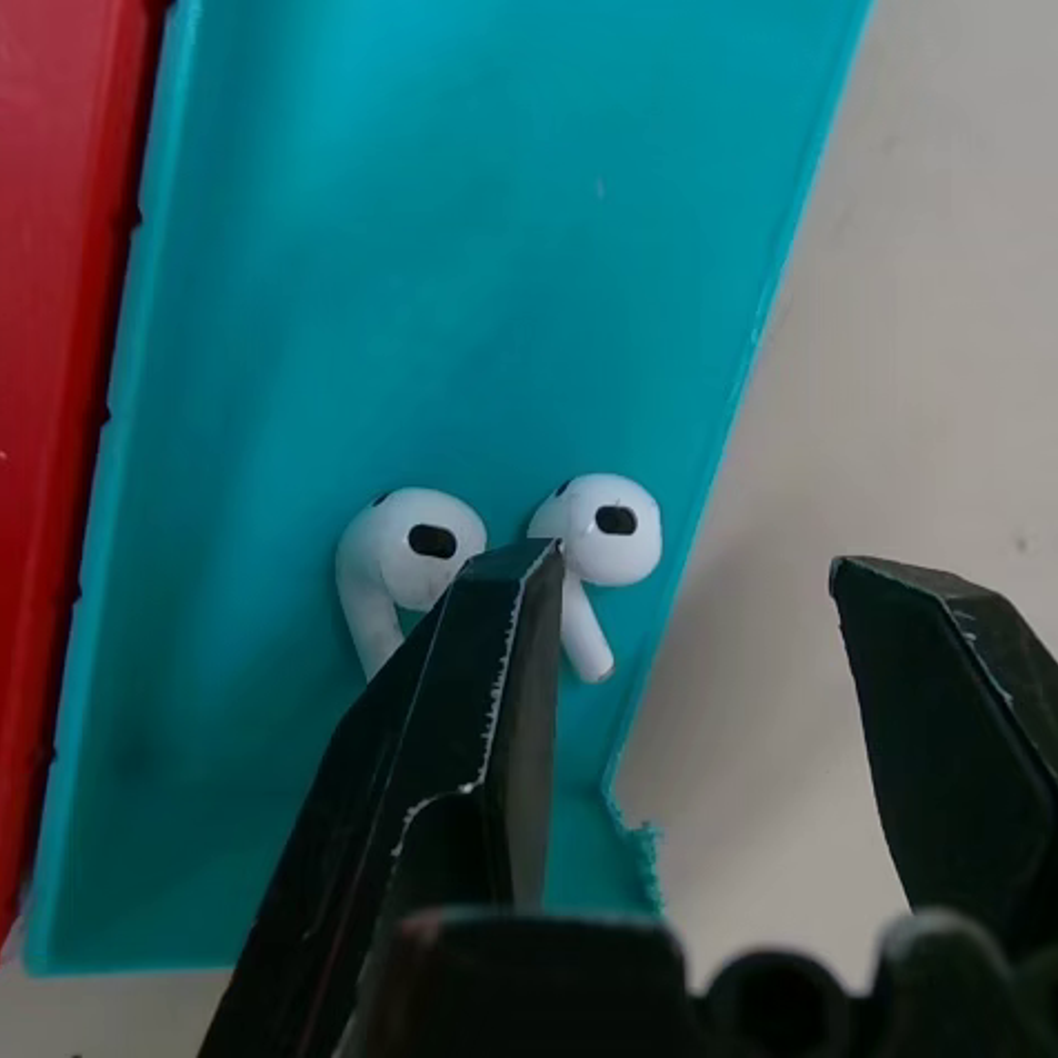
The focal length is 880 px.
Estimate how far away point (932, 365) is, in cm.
13.7
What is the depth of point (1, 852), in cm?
8.9
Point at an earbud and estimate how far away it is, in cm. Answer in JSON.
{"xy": [407, 545], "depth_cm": 10.7}
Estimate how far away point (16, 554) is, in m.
0.08
